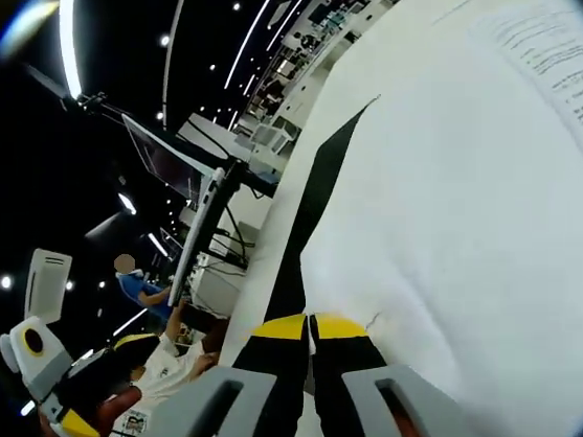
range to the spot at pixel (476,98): 3 in
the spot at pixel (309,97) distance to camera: 89 in
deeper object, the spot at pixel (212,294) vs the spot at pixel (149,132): the spot at pixel (212,294)
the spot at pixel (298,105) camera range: 95 in
